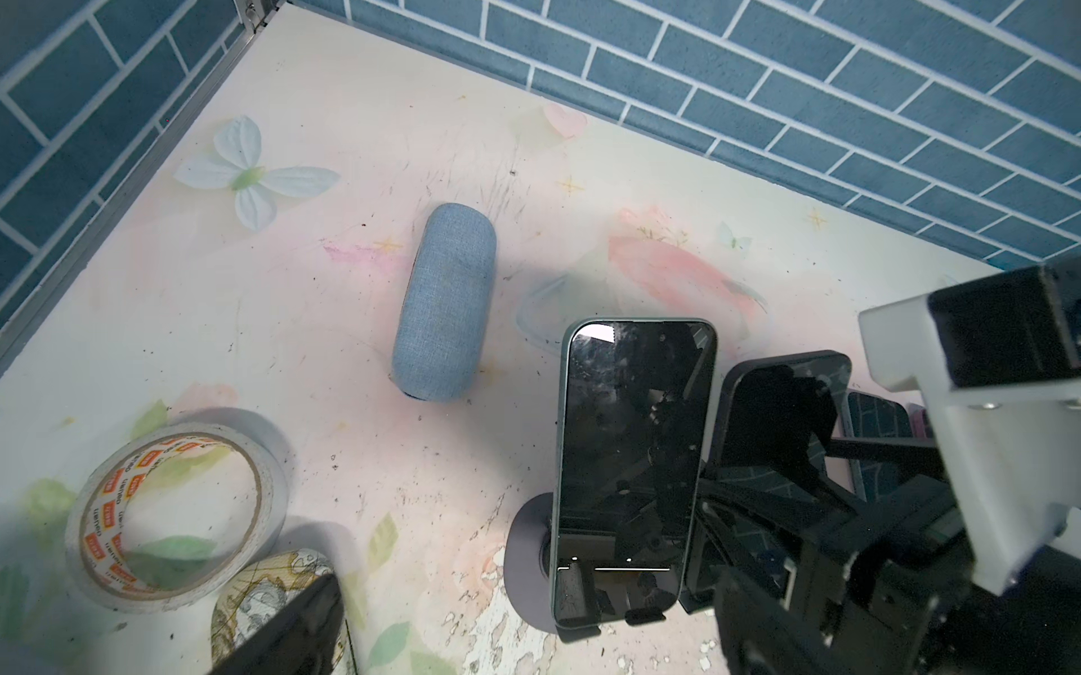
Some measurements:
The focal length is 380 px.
Which border of the image, right or left, is farther from the dark phone at (x=784, y=409)?

left

If the picture stays fixed, which way must the frame move to put the dark phone at (x=784, y=409) in the centre, left or right?

right

